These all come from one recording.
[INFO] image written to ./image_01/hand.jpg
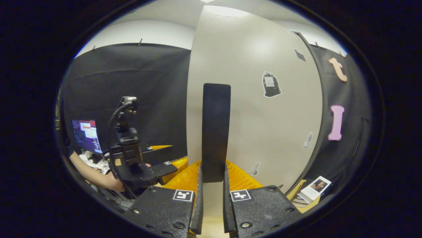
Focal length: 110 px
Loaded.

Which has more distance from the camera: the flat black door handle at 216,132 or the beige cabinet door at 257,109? The beige cabinet door.
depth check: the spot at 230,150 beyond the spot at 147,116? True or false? False.
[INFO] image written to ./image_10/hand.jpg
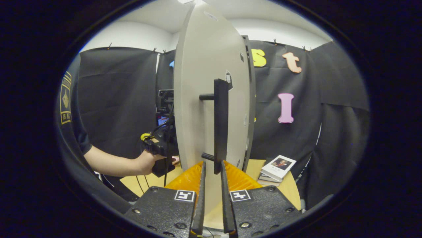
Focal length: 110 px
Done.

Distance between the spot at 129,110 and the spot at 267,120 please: 1039 mm.
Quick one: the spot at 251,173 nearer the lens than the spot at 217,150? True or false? False.
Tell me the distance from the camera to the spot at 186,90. 112 mm.
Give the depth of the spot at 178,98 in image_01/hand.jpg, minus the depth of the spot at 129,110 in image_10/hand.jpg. 155 mm.
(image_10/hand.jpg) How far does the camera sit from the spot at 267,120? 844 mm.
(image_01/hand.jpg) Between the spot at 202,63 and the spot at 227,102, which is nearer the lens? The spot at 227,102.
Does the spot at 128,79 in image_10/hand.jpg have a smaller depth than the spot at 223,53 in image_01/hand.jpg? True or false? False.
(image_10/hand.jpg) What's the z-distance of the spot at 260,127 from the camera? 869 mm.
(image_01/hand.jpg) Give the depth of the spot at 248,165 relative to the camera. 154 mm.
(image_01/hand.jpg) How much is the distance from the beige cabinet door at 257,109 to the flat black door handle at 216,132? 78 mm.
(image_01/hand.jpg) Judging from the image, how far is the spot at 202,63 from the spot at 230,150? 158 mm.
